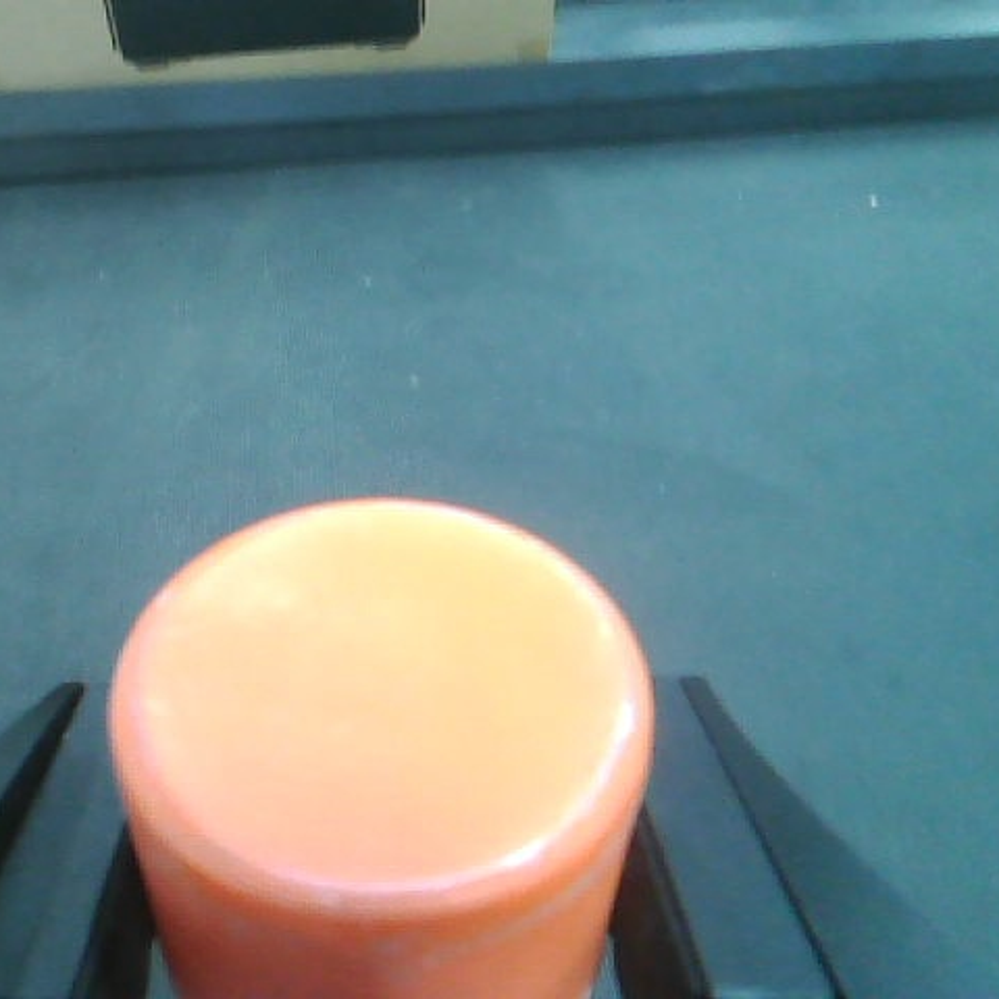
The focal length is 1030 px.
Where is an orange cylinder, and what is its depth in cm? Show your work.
Pixel: (383, 689)
Endpoints: (113, 748), (652, 748)
Apparent span = 652 − 113 = 539 px
Real span ≈ 4.6 cm
Depth = focal length × real span / apparent span = 1030 × 4.6 / 539 = 8.8 cm
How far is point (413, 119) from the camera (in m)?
0.825
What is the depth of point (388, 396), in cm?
66.6
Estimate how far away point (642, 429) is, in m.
0.640
